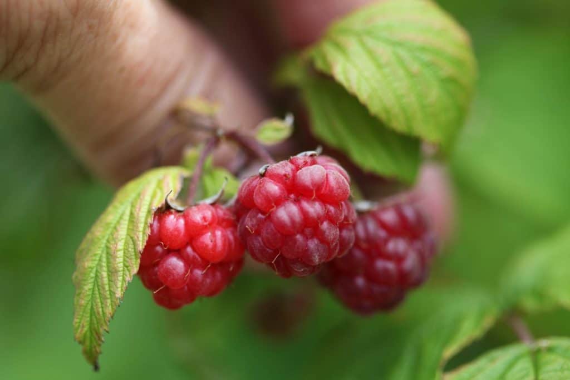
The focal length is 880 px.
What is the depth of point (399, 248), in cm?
13.9
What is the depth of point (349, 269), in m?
0.137
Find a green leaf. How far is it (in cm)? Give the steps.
Location: (116, 254)
Opposite edges: (76, 339), (157, 168)
Size in pixels = √((157 - 76)² + (339 - 168)²) = 189 px
Physical size ≈ 2.6 cm
Distance = focal length · physical size / size in pixels = 880 · 2.6 / 189 = 12.1 cm
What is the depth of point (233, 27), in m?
0.185
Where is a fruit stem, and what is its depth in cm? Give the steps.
Location: (200, 167)
Opposite edges: (187, 203), (213, 136)
Size in pixels = √((213 - 187)² + (203 - 136)²) = 72 px
Physical size ≈ 1.1 cm
Distance = focal length · physical size / size in pixels = 880 · 1.1 / 72 = 13.4 cm
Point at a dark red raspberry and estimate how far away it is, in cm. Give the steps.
Location: (297, 215)
Opposite edges: (254, 258), (341, 168)
Size in pixels = √((341 - 254)² + (258 - 168)²) = 125 px
Physical size ≈ 1.7 cm
Distance = focal length · physical size / size in pixels = 880 · 1.7 / 125 = 12.0 cm
